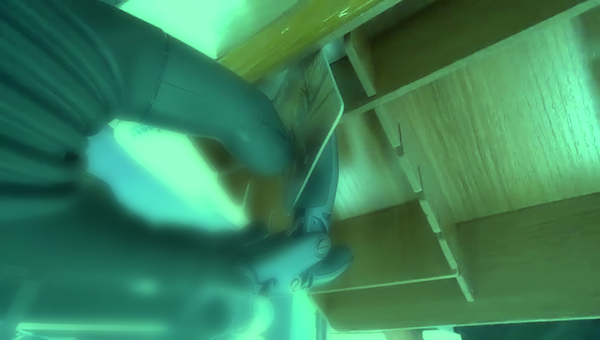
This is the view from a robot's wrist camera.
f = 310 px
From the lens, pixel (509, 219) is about 20.4 cm away.
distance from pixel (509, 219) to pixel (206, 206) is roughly 26.1 cm
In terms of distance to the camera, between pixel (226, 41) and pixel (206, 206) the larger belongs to pixel (206, 206).
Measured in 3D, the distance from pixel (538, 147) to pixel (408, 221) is 8.8 cm.
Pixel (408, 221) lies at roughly 21.5 cm from the camera.
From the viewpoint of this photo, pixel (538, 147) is 17.4 cm away.
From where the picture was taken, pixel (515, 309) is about 17.7 cm away.
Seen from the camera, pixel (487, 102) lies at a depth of 16.6 cm.
